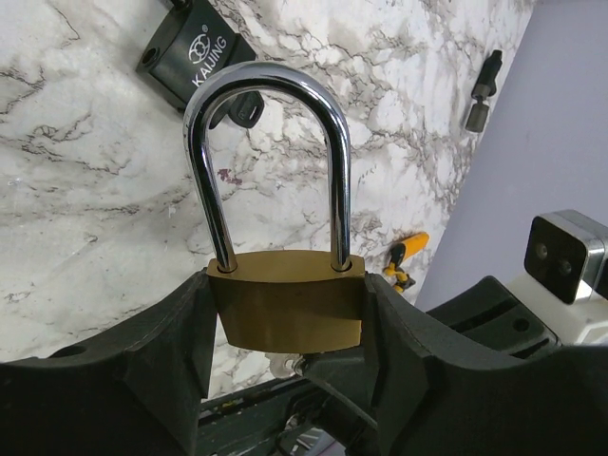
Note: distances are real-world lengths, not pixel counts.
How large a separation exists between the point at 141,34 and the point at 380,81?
0.256 m

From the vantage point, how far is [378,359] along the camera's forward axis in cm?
10.3

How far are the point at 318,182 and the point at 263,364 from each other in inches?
8.03

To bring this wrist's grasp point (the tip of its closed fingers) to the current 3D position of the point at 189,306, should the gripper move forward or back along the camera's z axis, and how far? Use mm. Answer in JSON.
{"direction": "back", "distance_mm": 44}

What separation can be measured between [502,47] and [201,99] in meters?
0.713

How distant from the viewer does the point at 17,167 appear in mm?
175

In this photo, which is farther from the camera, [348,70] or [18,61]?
[348,70]

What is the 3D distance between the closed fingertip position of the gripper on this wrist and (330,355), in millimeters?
61

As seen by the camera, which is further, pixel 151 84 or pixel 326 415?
pixel 326 415

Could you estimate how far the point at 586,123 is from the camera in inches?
26.00

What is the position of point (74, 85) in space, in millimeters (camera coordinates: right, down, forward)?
(-114, -72, 181)

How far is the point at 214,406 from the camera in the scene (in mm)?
363

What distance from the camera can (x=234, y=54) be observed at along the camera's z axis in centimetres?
21.2

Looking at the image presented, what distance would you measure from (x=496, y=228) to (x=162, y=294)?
2.163ft

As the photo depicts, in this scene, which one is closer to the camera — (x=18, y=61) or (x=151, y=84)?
(x=18, y=61)

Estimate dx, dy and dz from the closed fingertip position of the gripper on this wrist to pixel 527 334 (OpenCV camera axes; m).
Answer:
(0.117, 0.032, 0.035)

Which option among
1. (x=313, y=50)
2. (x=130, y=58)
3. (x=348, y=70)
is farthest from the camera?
(x=348, y=70)

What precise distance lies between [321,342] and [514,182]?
71.3cm

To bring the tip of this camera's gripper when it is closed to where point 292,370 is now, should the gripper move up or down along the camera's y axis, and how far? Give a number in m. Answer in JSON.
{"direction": "down", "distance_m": 0.054}

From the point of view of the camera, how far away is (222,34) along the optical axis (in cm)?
20.5

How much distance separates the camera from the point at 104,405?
6.0 centimetres

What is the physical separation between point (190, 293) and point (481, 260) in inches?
28.59

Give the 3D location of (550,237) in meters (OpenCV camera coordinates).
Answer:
(0.137, 0.002, 0.208)

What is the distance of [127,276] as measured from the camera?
0.789 ft

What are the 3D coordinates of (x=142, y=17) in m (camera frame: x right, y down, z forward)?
(-0.087, -0.113, 0.193)

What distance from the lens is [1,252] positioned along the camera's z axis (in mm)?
182

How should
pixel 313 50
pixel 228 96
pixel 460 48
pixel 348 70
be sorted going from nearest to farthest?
pixel 228 96 < pixel 313 50 < pixel 348 70 < pixel 460 48
